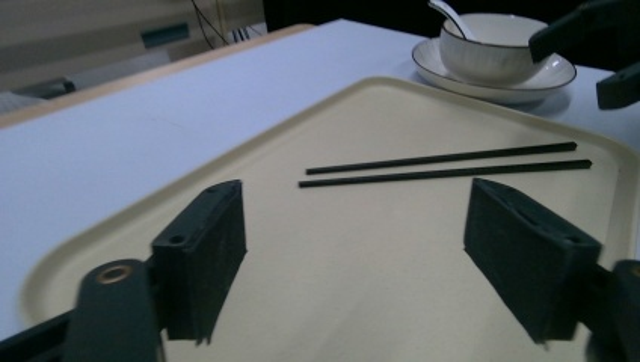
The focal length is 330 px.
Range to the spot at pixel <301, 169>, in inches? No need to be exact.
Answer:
10 in.
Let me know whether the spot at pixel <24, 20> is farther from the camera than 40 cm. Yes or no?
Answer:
Yes.
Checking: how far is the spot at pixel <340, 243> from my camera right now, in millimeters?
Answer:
206 mm.
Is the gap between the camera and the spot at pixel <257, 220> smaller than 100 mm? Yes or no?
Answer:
No.
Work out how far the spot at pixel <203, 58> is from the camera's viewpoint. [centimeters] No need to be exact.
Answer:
53 cm.
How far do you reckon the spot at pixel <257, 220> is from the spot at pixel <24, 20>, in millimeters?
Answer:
1294 mm.
